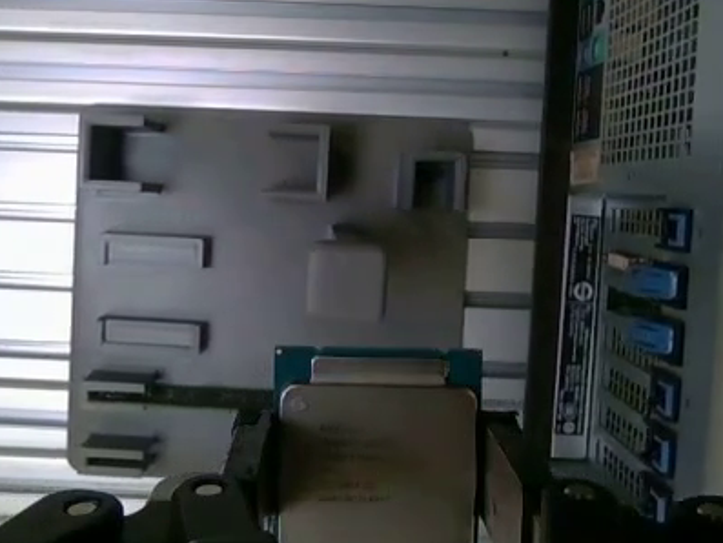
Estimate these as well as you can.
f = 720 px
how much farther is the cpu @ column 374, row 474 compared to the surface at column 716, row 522 5 centimetres.
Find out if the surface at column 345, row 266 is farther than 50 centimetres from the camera No.
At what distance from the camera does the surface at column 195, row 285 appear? 40 centimetres.
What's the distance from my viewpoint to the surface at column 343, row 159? 39 centimetres.
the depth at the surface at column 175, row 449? 41 centimetres.
